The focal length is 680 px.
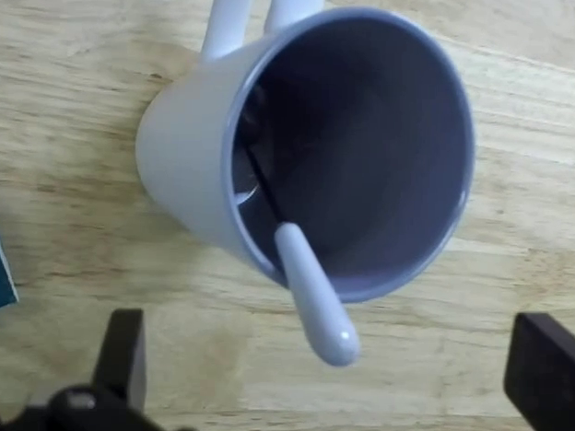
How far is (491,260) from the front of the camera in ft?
1.308

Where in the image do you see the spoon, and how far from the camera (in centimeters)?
(319, 296), 17.1 centimeters

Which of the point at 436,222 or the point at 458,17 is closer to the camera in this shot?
the point at 436,222

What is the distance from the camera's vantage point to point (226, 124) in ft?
0.600

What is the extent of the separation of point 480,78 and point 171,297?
7.89 inches

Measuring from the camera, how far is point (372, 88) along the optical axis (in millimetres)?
244

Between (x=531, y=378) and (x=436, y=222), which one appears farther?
(x=436, y=222)

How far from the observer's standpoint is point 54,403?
109 millimetres

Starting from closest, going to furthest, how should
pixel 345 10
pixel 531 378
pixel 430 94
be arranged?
pixel 531 378 < pixel 345 10 < pixel 430 94

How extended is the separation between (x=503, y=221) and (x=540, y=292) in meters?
0.054

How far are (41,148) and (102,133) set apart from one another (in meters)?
0.027

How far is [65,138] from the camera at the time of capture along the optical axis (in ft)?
0.930

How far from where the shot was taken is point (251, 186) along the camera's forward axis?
32.1cm

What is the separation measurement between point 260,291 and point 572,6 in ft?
0.769

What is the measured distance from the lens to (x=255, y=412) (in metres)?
0.342

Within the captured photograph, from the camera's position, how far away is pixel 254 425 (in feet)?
1.126

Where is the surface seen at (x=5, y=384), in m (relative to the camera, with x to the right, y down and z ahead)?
(-0.125, 0.075, 0.284)

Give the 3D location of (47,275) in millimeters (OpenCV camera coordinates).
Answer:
(-106, 26, 287)
